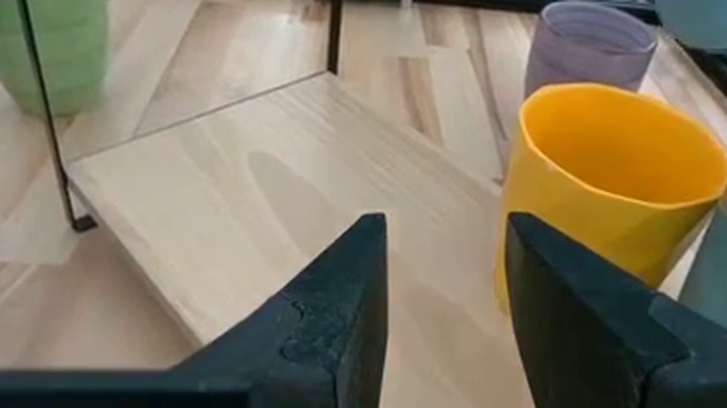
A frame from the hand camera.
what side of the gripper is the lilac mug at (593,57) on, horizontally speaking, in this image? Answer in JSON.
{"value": "right"}
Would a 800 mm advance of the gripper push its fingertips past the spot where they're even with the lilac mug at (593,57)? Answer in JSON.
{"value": true}
